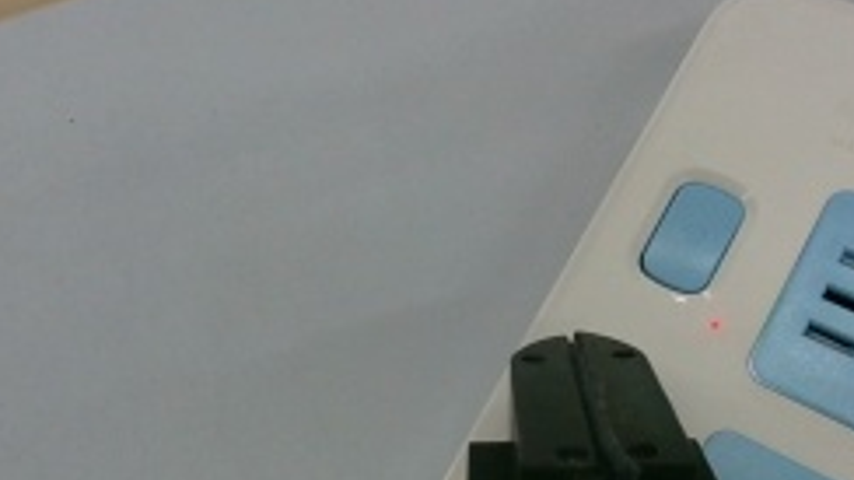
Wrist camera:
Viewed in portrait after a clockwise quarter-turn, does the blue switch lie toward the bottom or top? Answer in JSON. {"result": "bottom"}
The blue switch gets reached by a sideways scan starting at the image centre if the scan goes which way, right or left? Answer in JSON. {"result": "right"}
